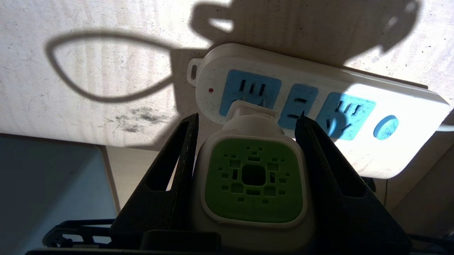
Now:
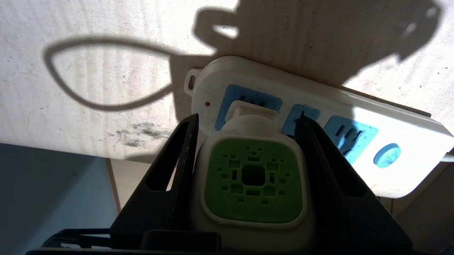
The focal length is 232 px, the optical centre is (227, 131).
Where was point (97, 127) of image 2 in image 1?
[96, 113]
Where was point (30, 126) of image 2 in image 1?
[31, 114]
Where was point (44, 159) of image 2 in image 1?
[42, 158]
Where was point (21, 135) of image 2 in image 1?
[22, 123]
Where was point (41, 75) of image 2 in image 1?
[41, 62]
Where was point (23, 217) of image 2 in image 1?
[23, 215]
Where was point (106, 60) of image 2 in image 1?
[104, 45]
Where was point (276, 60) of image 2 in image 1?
[268, 42]
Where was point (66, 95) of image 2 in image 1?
[65, 81]
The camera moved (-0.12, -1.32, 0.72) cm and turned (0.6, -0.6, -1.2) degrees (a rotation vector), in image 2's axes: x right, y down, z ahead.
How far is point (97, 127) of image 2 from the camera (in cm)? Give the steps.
Match in image 1: (96, 113)
Lens distortion: small
With the camera's turn undone = (96, 113) rotated by (-0.6, 0.6, 1.2) degrees = (100, 113)
Disparity in y = 113 - 127 = -14 px
Pixels from centre = 113 - 131 = -18 px
Depth = (focal length · move down - pixels from centre · move ahead) / disparity = (232 · (-1.32) - (-18) · 0.72) / (-14) = (-306.24 - (-12.96)) / (-14) = -293.28 / (-14) = 20.9 cm
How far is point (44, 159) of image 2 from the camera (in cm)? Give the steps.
Match in image 1: (42, 158)
Lens distortion: small
With the camera's turn undone = (42, 158) rotated by (-0.6, 0.6, 1.2) degrees = (45, 156)
Disparity in y = 156 - 159 = -3 px, too small to triangulate
Estimated depth ≈ 101.3 cm
